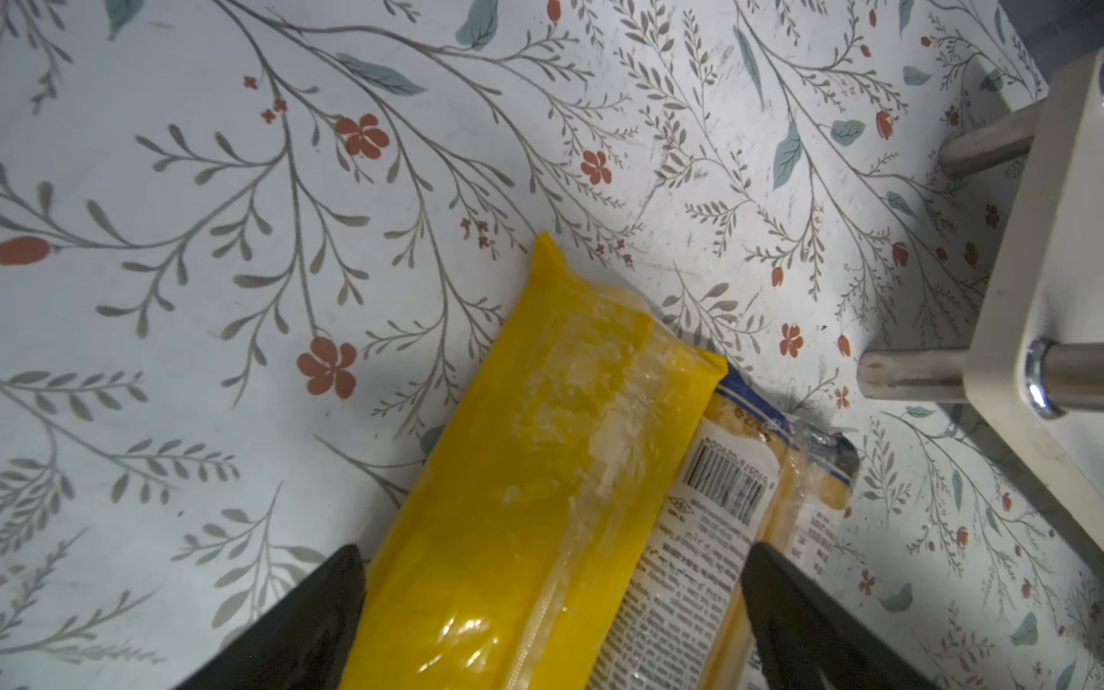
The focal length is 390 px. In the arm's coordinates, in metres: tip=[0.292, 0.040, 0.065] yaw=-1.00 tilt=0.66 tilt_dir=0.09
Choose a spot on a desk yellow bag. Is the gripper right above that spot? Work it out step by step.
Desk yellow bag: pixel (503, 564)
Going straight down, the gripper lands at: (521, 534)
Offset right in the picture ≈ -0.005 m
Offset up in the picture ≈ -0.008 m
Picture right, in the arm's axes = (cos(yaw), sin(yaw)) = (cos(-1.00), sin(-1.00)) = (0.540, -0.841)
Picture up, in the arm's axes = (-sin(yaw), cos(yaw)) = (0.841, 0.540)
Move = offset right × picture right + offset up × picture up = -0.005 × (0.540, -0.841) + (-0.008) × (0.841, 0.540) = (-0.009, 0.000) m
New position = tip + move = (0.292, 0.040) + (-0.009, 0.000) = (0.283, 0.040) m
Length of the move = √((-0.009)² + 0.000²) = 0.009 m
Lined up (within 0.02 m)? 0.009 < 0.02, so yes
